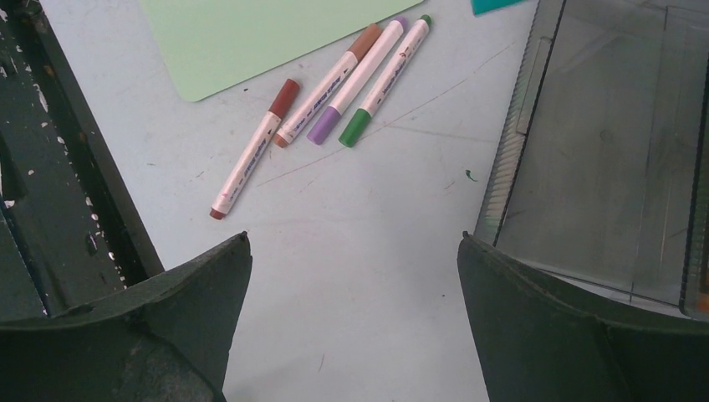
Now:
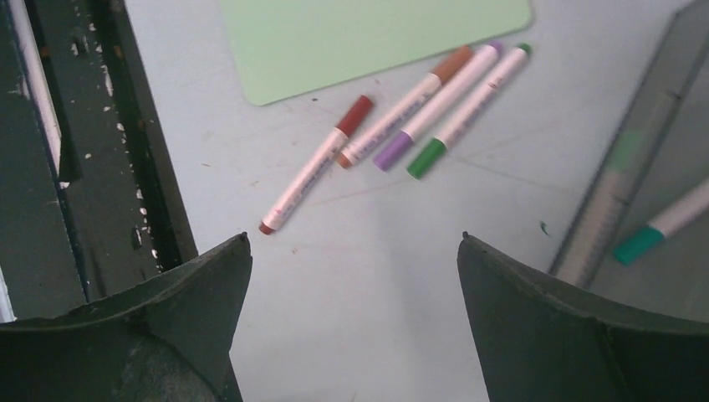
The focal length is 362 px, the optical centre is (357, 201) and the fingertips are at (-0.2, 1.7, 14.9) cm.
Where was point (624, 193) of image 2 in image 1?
[524, 127]
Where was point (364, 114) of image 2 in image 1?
[293, 96]
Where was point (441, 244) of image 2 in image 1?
[381, 204]
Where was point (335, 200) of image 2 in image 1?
[277, 178]
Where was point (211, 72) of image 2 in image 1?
[144, 77]
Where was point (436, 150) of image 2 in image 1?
[362, 119]
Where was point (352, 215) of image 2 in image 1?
[295, 189]
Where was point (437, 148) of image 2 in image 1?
[363, 117]
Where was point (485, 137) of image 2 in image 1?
[404, 102]
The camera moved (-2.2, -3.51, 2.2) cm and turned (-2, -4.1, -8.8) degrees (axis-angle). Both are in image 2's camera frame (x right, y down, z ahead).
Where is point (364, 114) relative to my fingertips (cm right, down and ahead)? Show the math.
In image 1: (293, 96)
Lens distortion: small
Corrected for the turn = (293, 96) rotated by (2, 4.1, 8.8) degrees = (337, 77)
Shift in y = 77 - 114 = -37 px
Pixels from centre = 77 - 201 = -124 px
Depth = (focal length * move down - pixels from centre * move ahead) / shift = (362 * (-3.51) - (-124) * 2.2) / (-37) = (-1270.62 - (-272.8)) / (-37) = -997.82 / (-37) = 27.0 cm
Right of the camera = (x - centre x) * depth / focal length = (364 - 357) * 27.0 / 362 = 0.5 cm
Down from the camera = (y - centre y) * depth / focal length = (114 - 201) * 27.0 / 362 = -6.5 cm
Offset = (right, down, depth) - fingertips = (0.5, -6.5, 27.0) - (-0.2, 1.7, 14.9) = (0.7, -8.2, 12.1) cm
If I closed now, would that point be between the fingertips? no
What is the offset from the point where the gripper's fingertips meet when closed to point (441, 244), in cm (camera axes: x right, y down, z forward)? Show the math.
In image 1: (381, 204)
Lens distortion: small
Corrected for the turn = (381, 204) rotated by (2, 4.1, 8.8) degrees = (407, 197)
Shift in y = 197 - 244 = -47 px
Pixels from centre = 197 - 201 = -4 px
Depth = (focal length * move down - pixels from centre * move ahead) / shift = (362 * (-3.51) - (-4) * 2.2) / (-47) = (-1270.62 - (-8.8)) / (-47) = -1261.82 / (-47) = 26.8 cm
Right of the camera = (x - centre x) * depth / focal length = (441 - 357) * 26.8 / 362 = 6.2 cm
Down from the camera = (y - centre y) * depth / focal length = (244 - 201) * 26.8 / 362 = 3.2 cm
Offset = (right, down, depth) - fingertips = (6.2, 3.2, 26.8) - (-0.2, 1.7, 14.9) = (6.4, 1.5, 11.9) cm
If I closed now, would that point be between the fingertips? no
